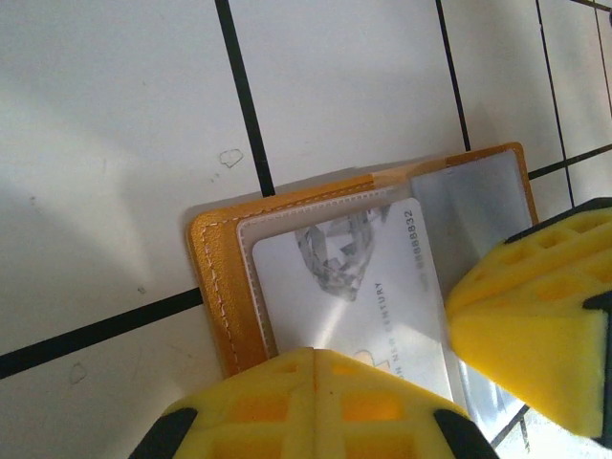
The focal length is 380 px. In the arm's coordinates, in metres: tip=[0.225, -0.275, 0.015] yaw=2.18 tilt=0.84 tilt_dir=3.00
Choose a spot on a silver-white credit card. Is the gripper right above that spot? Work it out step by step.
Silver-white credit card: pixel (354, 296)
Spot straight below the gripper: (292, 363)
Error right in the image ~ 0.013 m
Error up in the image ~ 0.017 m
Image right, in the arm's axes = (cos(yaw), sin(yaw)) = (cos(2.18), sin(2.18)) = (-0.572, 0.820)
Image up, in the arm's axes = (-sin(yaw), cos(yaw)) = (-0.820, -0.572)
Move = error right * image right + error up * image up = 0.013 * (-0.572, 0.820) + 0.017 * (-0.820, -0.572) = (-0.021, 0.001) m
Target = tip + move = (0.225, -0.275) + (-0.021, 0.001) = (0.204, -0.274) m
Distance to move = sqrt((-0.021)**2 + 0.001**2) = 0.021 m
Lined up (within 0.02 m)? 0.021 >= 0.02, so no
